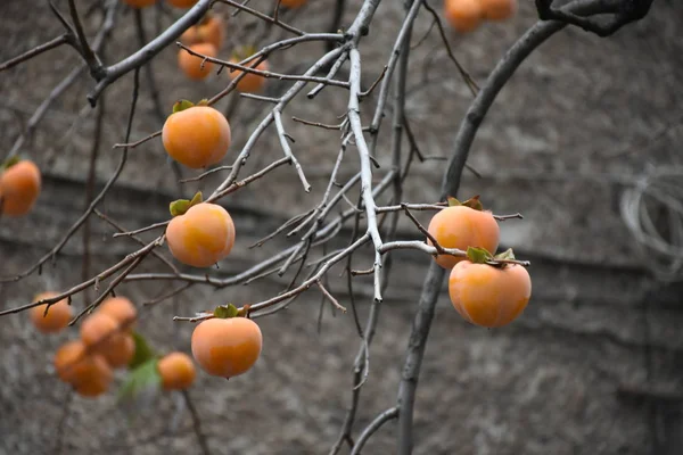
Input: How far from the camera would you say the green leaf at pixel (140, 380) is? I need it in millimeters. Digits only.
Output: 2015
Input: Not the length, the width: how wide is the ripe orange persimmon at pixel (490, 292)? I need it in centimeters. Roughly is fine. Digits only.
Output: 7
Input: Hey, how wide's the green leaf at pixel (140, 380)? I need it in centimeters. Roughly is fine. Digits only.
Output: 4
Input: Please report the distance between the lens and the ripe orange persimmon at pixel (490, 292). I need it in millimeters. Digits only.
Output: 1096
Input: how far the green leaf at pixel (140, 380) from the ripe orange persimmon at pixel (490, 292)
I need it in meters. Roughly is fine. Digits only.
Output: 1.03
